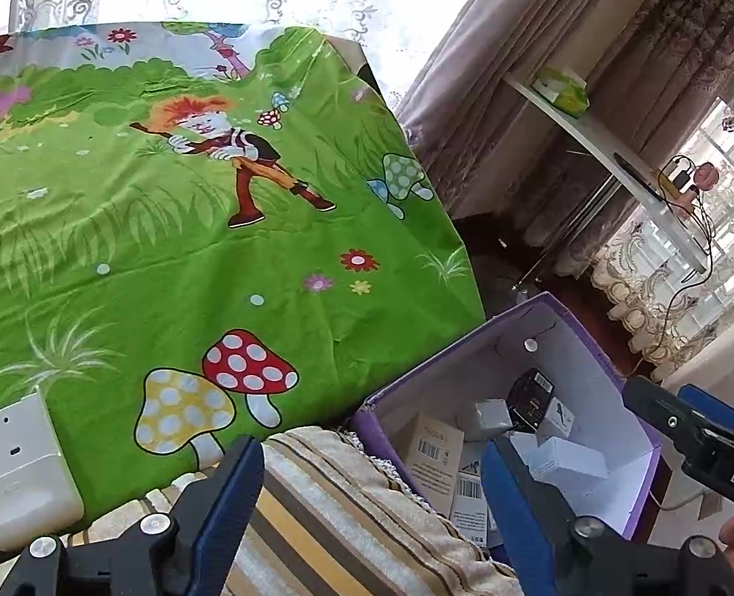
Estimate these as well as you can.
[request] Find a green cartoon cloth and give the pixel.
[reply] [106, 243]
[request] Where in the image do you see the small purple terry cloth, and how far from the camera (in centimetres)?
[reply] There isn't a small purple terry cloth in this view.
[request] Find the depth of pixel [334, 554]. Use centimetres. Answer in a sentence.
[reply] The camera's distance to pixel [334, 554] comes out to 14.3 cm.
